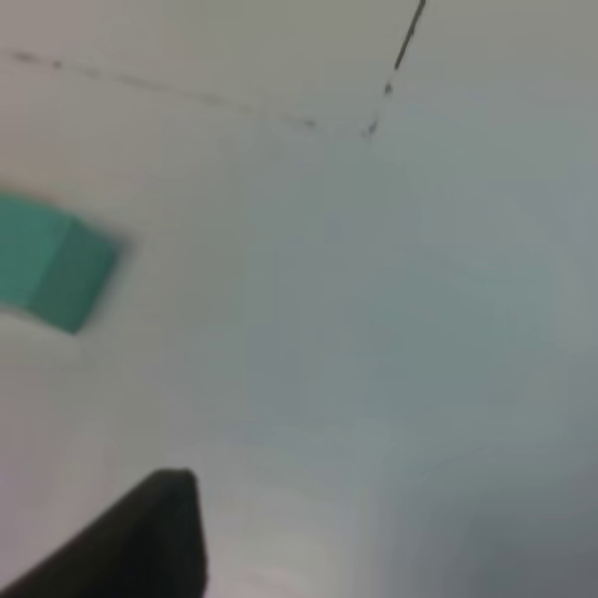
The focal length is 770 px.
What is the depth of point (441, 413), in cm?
29.0
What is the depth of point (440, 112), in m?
0.338
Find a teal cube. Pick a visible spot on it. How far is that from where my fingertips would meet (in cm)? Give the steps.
Where the fingertips would meet: at (424, 497), depth ≈ 12.0 cm
Teal cube: at (55, 265), depth ≈ 28.8 cm
Forward = object depth - fingertip depth = 28.8 - 12.0 = 16.8 cm
Right of the fingertips ≈ -13.3 cm
Down from the fingertips ≈ -4.5 cm
Straight-line distance = sqrt(forward^2 + right^2 + down^2) = sqrt(16.8^2 + (-13.3)^2 + (-4.5)^2) = 21.9 cm
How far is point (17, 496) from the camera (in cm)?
28.3
